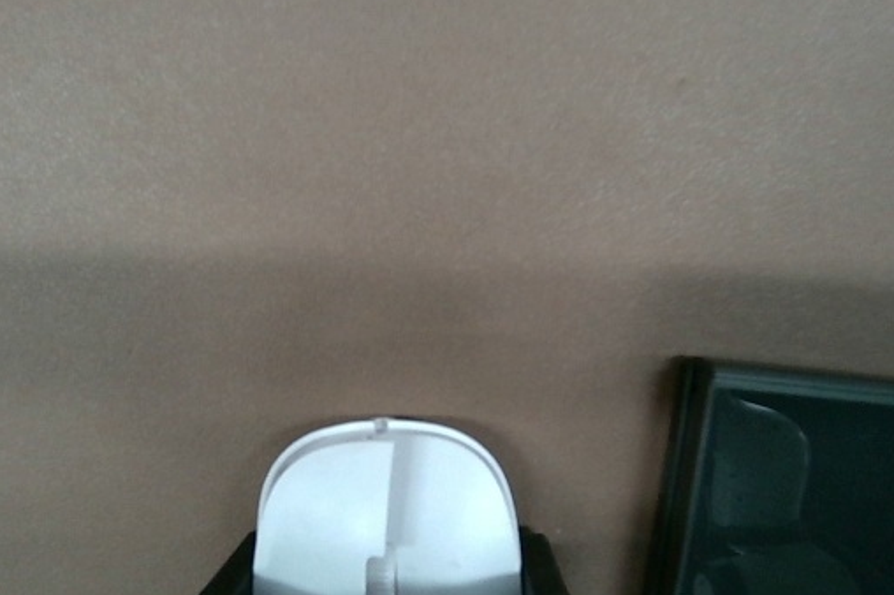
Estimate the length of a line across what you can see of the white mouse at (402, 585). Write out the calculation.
Real size ≈ 5.4 cm
Endpoints: (254, 585), (520, 585)
Size in the image = 520 - 254 = 266 px
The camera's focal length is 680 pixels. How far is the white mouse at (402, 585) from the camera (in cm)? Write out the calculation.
Distance = focal length * real size / size in the image = 680 * 5.4 / 266 = 13.8 cm
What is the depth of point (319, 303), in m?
0.142
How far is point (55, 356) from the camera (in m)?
0.142
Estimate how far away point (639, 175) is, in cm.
14.0
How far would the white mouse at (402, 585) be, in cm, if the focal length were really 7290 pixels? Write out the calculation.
Distance = focal length * real size / size in the image = 7290 * 5.4 / 266 = 148.0 cm
